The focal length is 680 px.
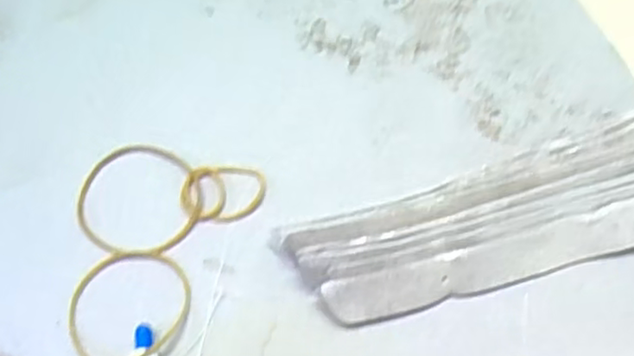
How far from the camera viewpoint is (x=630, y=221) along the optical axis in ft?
0.859

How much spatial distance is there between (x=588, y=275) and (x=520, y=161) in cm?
5.2

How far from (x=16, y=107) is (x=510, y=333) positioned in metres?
0.216

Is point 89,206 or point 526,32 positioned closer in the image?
point 89,206

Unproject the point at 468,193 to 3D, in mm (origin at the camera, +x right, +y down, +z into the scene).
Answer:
(59, 6, 261)

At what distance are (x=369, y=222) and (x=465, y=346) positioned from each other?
60mm

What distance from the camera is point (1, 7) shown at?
290mm

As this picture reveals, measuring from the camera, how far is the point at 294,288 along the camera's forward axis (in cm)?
26.1

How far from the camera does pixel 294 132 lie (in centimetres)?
27.9

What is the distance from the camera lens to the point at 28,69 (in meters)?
0.280

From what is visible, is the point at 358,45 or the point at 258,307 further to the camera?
the point at 358,45

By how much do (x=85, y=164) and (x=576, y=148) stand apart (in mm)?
196

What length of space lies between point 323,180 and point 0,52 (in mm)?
145

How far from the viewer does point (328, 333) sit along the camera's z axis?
0.841ft

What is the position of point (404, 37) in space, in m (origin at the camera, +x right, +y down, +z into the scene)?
(0.038, -0.061, 0.293)

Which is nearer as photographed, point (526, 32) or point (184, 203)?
point (184, 203)

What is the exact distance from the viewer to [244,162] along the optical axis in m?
0.274

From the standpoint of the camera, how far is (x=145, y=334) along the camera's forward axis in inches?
9.76

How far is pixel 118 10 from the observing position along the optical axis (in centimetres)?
29.1

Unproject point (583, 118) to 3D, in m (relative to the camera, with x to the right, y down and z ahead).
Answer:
(0.112, -0.025, 0.284)
